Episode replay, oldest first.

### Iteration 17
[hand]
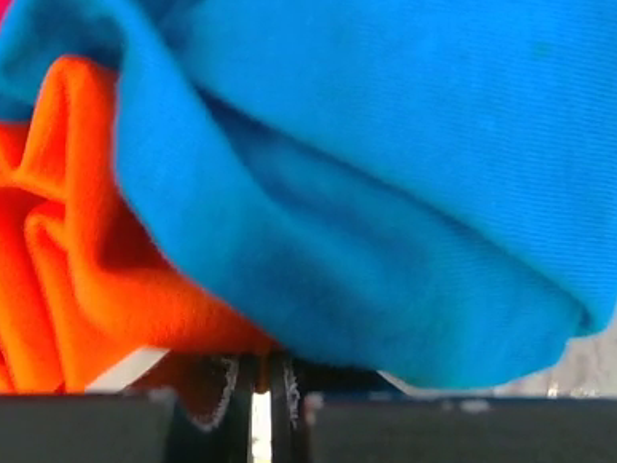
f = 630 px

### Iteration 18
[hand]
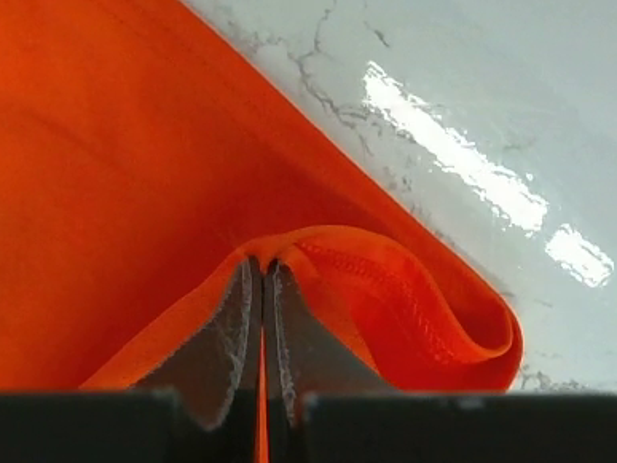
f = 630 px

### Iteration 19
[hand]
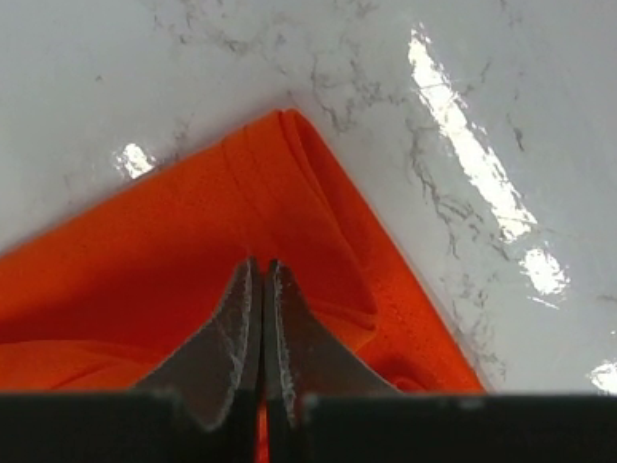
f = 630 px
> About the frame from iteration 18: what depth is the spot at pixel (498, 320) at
0.209 m
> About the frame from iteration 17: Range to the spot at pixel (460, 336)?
0.098 m
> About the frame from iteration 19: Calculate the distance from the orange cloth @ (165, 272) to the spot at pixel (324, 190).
0.052 m
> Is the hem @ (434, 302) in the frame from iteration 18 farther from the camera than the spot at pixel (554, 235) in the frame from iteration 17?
yes
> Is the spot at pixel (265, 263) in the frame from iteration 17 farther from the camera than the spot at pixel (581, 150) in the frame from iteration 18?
no
